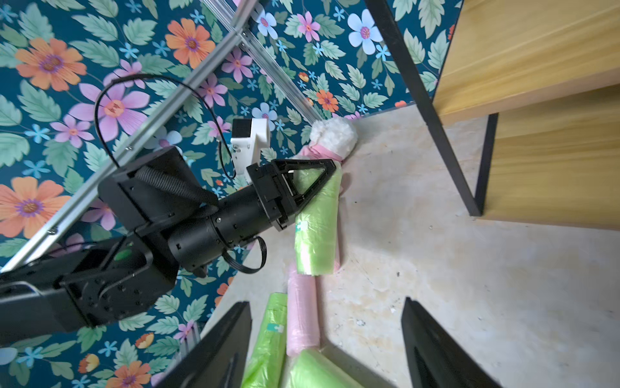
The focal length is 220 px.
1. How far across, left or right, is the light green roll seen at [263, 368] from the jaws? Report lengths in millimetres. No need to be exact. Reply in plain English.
My estimate is 84 millimetres left.
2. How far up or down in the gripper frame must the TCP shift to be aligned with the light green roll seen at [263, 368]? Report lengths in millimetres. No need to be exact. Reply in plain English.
Nudge it 270 millimetres down.
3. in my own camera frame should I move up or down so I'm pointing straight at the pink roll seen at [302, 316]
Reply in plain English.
Move down in the image.
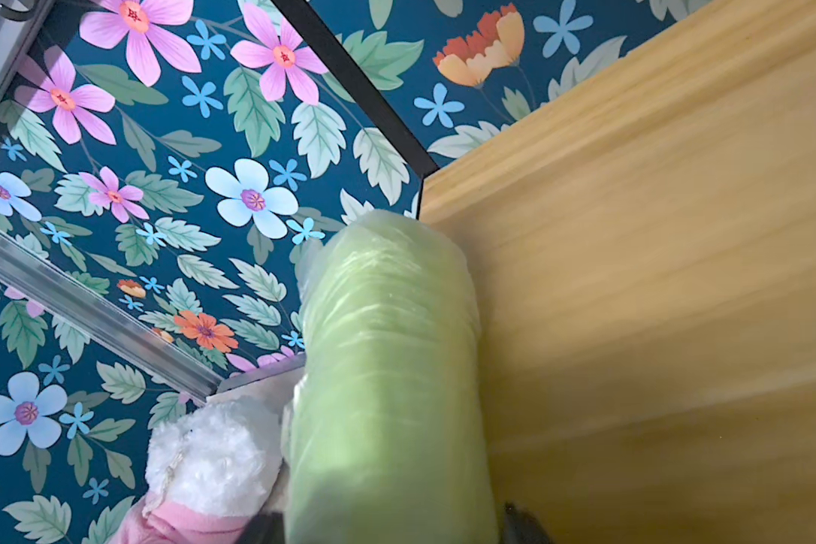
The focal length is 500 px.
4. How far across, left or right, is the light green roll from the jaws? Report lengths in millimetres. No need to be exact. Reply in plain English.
My estimate is 2 millimetres right.
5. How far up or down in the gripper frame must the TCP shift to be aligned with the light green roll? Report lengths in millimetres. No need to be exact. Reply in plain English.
Nudge it 12 millimetres up.
